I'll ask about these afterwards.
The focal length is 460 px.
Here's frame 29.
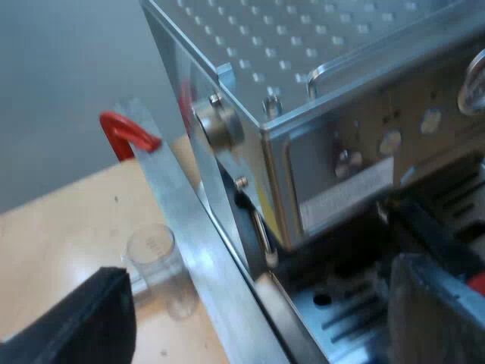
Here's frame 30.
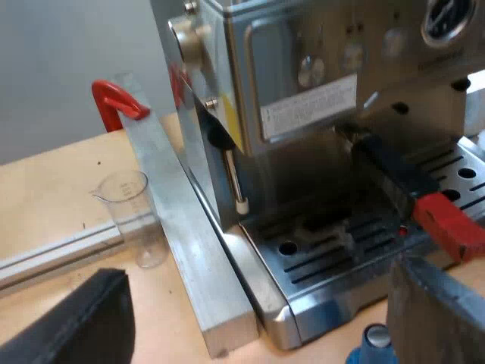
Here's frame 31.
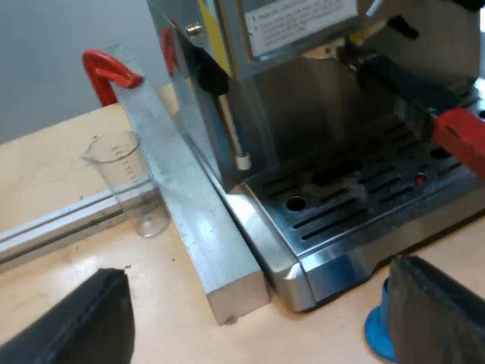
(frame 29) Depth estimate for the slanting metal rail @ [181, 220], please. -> 57.2 cm
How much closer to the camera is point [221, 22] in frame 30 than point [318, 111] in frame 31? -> 20.1 cm
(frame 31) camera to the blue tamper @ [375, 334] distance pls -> 36.0 cm
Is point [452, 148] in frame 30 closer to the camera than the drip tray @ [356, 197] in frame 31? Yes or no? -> no
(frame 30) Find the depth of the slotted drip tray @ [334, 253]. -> 44.7 cm
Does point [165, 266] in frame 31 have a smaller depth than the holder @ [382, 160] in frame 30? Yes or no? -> no
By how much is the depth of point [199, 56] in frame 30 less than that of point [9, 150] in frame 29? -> 54.7 cm
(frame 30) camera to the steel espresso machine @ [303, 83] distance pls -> 28.3 cm
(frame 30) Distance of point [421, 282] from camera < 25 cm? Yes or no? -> yes
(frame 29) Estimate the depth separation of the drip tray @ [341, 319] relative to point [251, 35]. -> 15.9 cm
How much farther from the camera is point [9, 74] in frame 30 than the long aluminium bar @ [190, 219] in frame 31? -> 42.1 cm
